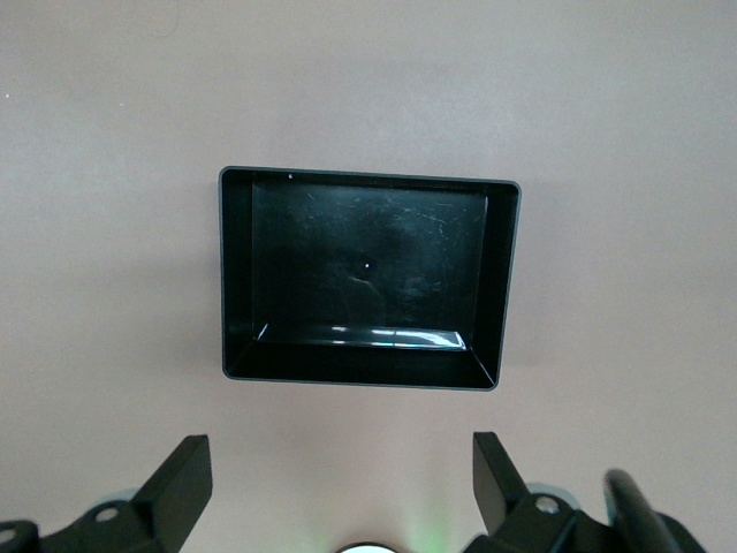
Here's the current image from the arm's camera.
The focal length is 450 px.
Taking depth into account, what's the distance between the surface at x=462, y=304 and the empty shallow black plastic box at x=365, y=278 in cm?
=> 13.4
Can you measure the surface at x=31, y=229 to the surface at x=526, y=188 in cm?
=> 64.3
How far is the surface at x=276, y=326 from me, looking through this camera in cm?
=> 60.6
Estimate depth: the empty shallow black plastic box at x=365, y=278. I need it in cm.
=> 59.1
